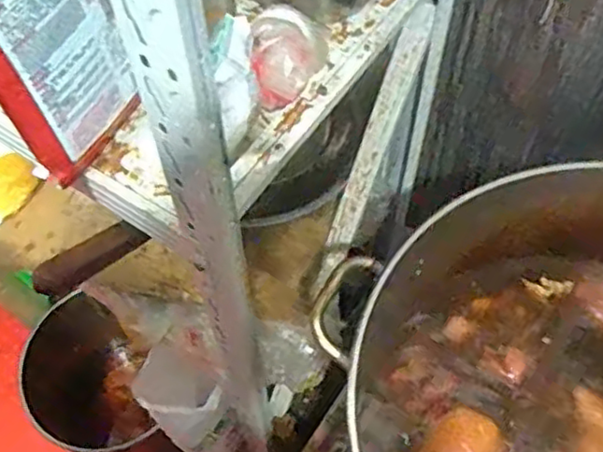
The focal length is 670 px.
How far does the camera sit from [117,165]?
59.4 centimetres

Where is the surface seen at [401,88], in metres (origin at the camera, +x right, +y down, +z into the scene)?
(0.113, -0.159, 0.776)

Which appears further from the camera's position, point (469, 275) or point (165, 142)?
point (469, 275)

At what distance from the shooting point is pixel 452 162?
3.093 feet

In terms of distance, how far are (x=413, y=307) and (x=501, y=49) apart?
31.1cm

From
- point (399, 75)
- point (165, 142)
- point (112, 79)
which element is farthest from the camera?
point (399, 75)

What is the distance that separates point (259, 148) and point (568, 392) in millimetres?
444

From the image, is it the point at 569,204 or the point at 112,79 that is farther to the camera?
the point at 569,204

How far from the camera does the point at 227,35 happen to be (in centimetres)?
50.9

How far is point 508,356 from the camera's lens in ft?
2.531

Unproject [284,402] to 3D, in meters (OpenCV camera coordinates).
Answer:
(-0.029, 0.281, 1.073)

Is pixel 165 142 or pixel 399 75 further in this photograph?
pixel 399 75

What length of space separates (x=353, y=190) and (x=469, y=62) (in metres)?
0.206

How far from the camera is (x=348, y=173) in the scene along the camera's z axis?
2.828ft

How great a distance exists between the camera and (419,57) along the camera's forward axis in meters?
0.754

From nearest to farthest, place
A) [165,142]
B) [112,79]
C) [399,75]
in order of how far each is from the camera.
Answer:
[165,142] → [112,79] → [399,75]

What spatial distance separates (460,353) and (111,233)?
1.355ft

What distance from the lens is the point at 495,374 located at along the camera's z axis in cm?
76.0

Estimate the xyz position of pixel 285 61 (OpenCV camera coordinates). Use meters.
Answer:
(-0.013, -0.128, 0.517)

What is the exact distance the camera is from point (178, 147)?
1.451 ft

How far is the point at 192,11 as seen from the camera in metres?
0.349

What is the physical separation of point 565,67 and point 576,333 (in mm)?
300

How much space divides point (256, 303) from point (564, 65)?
1.460ft
